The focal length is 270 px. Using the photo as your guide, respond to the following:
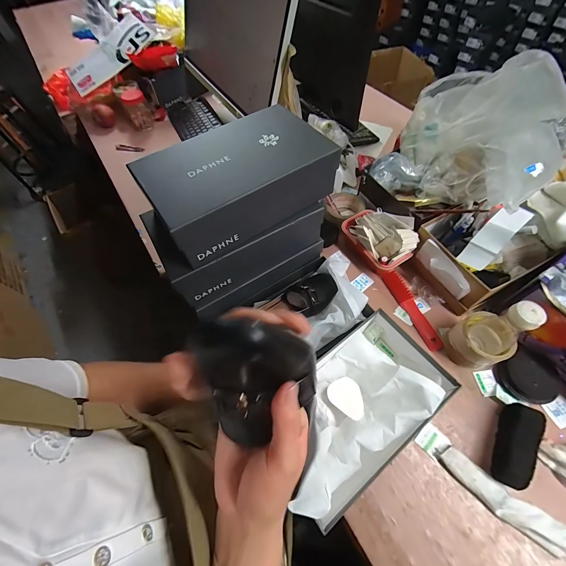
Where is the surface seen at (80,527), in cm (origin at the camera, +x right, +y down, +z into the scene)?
(-14.3, 17.2, 19.8)

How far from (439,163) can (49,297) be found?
182.4cm

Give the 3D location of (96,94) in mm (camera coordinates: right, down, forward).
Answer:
(-674, -688, 996)

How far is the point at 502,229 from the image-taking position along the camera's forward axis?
0.504 metres

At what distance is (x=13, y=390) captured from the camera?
0.216 m

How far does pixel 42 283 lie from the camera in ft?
4.793

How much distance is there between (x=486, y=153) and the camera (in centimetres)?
53.7

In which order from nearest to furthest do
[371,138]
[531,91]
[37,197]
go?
[531,91]
[371,138]
[37,197]

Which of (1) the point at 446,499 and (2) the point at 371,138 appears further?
(2) the point at 371,138

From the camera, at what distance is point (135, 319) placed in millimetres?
1567

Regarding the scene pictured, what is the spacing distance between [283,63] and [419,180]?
1.382 ft

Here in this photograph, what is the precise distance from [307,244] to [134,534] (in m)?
0.479

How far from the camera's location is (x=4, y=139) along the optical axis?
1588 millimetres

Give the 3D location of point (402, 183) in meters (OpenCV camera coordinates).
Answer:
(0.292, -0.244, 0.661)

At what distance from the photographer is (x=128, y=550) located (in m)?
0.212

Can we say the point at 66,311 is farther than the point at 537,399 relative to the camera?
Yes

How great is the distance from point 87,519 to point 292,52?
0.812 meters

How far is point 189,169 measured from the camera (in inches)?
16.37

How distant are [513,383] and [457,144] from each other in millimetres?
493

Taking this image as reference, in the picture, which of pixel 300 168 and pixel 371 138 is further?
pixel 371 138

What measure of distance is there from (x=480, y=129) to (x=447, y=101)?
0.440 feet

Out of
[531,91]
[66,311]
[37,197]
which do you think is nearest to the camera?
[531,91]

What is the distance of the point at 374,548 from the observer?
414 millimetres
